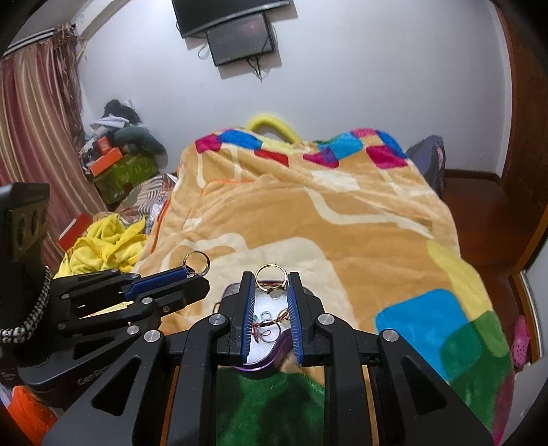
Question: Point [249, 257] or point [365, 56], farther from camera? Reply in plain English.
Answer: Looks like point [365, 56].

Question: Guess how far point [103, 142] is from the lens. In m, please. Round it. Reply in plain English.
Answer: Maybe 1.11 m.

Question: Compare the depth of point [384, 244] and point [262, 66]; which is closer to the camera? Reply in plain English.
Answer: It looks like point [384, 244] is nearer.

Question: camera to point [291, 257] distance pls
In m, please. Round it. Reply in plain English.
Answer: Point [291, 257] sits about 0.26 m away.

